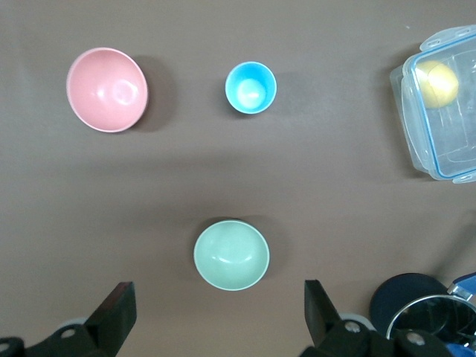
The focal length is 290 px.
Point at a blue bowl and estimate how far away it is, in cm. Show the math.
Location: (250, 85)
Opposite edges: (225, 87), (276, 87)
Size in pixels = 276 - 225 = 51 px
True size ≈ 8.1 cm
Distance = focal length * true size / size in pixels = 290 * 8.1 / 51 = 46.1 cm
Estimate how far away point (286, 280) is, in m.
0.574
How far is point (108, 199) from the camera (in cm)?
56.1
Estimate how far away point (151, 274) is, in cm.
58.6
